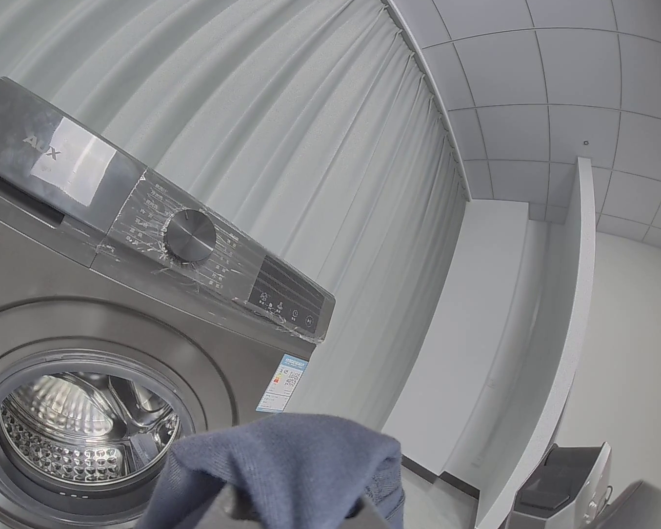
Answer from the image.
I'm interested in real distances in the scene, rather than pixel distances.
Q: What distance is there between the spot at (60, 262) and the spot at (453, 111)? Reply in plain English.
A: Roughly 278cm.
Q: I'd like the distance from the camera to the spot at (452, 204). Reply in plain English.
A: Its depth is about 256cm.
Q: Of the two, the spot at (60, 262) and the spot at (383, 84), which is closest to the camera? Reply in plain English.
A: The spot at (60, 262), it seems.
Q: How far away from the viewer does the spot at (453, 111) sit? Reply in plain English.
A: 210cm from the camera.
